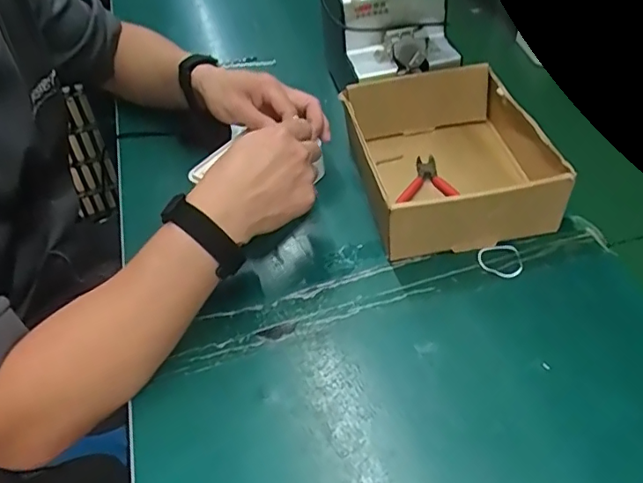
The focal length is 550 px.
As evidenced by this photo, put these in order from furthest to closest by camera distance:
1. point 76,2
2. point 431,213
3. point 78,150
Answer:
1. point 78,150
2. point 76,2
3. point 431,213

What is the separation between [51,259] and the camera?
2.159 feet

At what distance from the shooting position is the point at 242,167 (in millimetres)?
457

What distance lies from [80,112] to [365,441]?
0.66 m

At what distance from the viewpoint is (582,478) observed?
0.37 m

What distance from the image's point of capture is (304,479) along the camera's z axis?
387 millimetres

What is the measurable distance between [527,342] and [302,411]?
0.616ft

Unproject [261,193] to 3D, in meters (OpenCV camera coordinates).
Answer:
(-0.049, -0.039, 0.450)

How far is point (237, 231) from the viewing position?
0.45 metres

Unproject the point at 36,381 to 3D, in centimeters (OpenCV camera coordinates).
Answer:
(-20.0, 9.8, 38.6)

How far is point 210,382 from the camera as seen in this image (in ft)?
1.47

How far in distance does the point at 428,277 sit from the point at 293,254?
0.14 m

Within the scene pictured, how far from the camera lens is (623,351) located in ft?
1.43

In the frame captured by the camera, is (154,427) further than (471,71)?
No

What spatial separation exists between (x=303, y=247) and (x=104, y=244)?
0.29 metres

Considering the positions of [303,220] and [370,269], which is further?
[303,220]

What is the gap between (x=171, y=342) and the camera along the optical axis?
437 mm

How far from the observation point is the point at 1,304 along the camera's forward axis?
42.2cm

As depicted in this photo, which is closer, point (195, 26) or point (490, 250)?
point (490, 250)

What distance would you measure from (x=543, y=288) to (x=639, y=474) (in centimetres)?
15.9

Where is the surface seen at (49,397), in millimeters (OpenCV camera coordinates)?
(-193, 111, 391)

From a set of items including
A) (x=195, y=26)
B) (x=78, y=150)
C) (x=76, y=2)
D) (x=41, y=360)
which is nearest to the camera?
(x=41, y=360)

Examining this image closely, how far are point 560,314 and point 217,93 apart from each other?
409 mm
